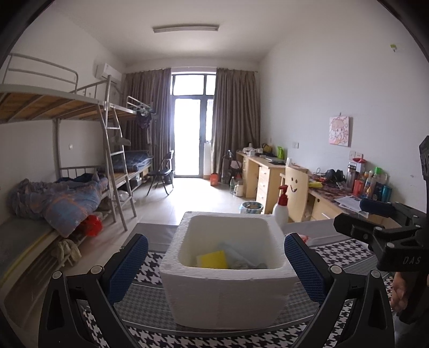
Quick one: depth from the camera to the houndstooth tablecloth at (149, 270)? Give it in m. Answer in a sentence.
The houndstooth tablecloth at (149, 270) is at a depth of 0.35 metres.
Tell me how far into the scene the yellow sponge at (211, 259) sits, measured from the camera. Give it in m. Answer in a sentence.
The range from the camera to the yellow sponge at (211, 259) is 0.28 metres.
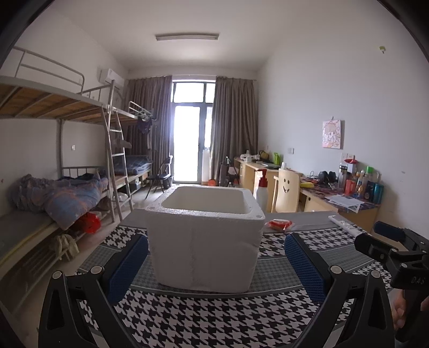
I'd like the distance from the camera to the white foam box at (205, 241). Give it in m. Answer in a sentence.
The picture puts the white foam box at (205, 241) at a depth of 0.23 metres.
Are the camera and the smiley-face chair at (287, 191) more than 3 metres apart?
no
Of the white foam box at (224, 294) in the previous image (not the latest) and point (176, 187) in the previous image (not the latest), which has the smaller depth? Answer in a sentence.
Comparing the white foam box at (224, 294) in the previous image (not the latest) and point (176, 187) in the previous image (not the latest), the smaller distance from the camera belongs to the white foam box at (224, 294) in the previous image (not the latest).
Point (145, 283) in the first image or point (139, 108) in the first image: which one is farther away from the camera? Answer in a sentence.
Of point (145, 283) in the first image and point (139, 108) in the first image, the more remote from the camera is point (139, 108) in the first image.
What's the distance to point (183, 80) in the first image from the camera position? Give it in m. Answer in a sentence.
The depth of point (183, 80) in the first image is 3.41 metres.
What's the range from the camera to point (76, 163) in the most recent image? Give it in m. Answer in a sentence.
The z-distance from the camera to point (76, 163) in the most recent image is 2.06 metres.
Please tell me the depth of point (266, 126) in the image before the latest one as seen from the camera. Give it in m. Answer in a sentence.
From the lens, point (266, 126) in the image before the latest one is about 3.26 metres away.
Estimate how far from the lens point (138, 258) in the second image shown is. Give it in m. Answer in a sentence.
The estimated depth of point (138, 258) in the second image shown from the camera is 0.09 metres.
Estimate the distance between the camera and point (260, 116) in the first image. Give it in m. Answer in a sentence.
The picture puts point (260, 116) in the first image at a depth of 3.59 metres.
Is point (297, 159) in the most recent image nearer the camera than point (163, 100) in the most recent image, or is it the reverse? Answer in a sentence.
Of point (297, 159) in the most recent image and point (163, 100) in the most recent image, the one in front from the camera's view is point (297, 159) in the most recent image.
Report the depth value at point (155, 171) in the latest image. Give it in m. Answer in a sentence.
The scene depth at point (155, 171) in the latest image is 3.78 metres.
